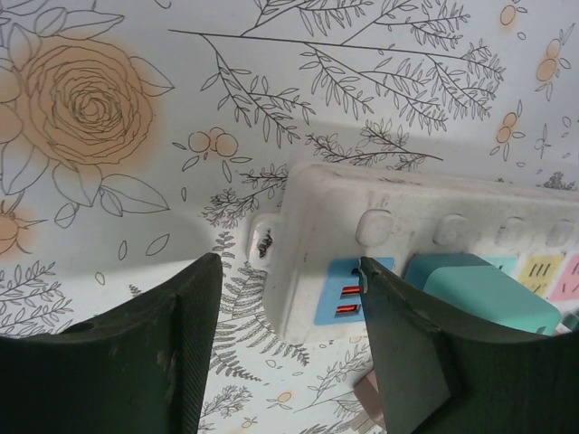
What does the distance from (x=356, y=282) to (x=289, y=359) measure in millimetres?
79

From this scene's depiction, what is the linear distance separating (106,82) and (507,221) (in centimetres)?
18.3

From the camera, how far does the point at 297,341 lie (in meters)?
0.155

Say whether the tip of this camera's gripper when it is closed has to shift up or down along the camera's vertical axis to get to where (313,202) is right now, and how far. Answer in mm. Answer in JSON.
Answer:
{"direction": "up", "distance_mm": 25}

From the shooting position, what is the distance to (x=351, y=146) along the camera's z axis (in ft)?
0.523

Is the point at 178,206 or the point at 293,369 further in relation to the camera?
the point at 293,369

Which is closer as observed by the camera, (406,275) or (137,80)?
(137,80)

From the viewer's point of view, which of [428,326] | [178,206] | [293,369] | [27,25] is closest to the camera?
[428,326]

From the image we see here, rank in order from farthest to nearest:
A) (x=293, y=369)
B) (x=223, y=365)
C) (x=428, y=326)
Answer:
1. (x=293, y=369)
2. (x=223, y=365)
3. (x=428, y=326)

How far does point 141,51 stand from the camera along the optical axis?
0.381 ft

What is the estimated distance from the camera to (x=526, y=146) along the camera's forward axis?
200 millimetres

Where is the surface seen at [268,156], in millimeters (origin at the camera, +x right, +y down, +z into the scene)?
(-7, -25, 148)

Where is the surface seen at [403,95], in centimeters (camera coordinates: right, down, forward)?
(5.2, -5.5, 15.8)

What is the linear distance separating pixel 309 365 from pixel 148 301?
0.145m

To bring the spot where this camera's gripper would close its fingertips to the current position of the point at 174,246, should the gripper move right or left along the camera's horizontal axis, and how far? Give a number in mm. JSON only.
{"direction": "left", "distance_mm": 48}

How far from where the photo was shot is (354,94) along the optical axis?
150 mm

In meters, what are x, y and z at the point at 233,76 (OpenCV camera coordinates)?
(-0.019, -0.052, 0.130)

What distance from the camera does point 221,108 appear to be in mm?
133

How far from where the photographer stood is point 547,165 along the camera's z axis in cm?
21.4

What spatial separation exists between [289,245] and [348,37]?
8.5cm

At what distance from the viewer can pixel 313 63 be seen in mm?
138

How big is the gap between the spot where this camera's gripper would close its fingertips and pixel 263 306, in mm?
33

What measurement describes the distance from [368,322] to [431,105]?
10.6cm

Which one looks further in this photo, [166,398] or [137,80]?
[137,80]

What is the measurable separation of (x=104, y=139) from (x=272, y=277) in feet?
0.284

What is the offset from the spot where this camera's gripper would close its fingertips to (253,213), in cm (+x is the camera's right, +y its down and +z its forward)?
(-1.5, -2.0, 0.7)

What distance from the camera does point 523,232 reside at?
0.180 metres
